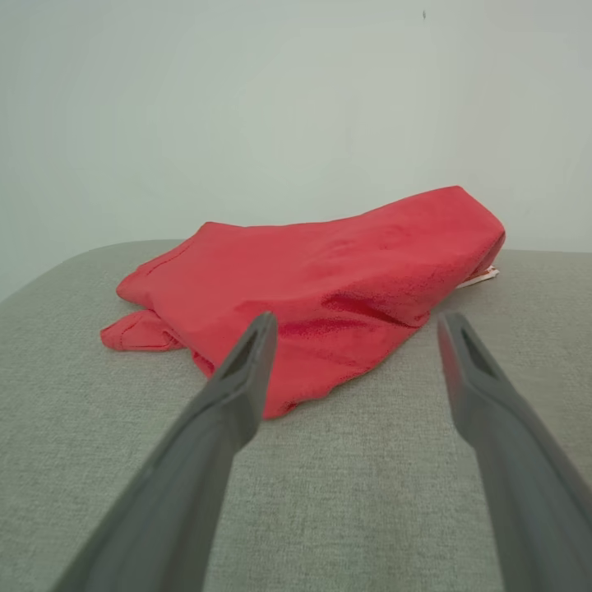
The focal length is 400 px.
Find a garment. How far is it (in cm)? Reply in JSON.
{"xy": [349, 276], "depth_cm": 27.1}
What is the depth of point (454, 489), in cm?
20.5
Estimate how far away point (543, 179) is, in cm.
59.7
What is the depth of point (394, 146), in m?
0.58
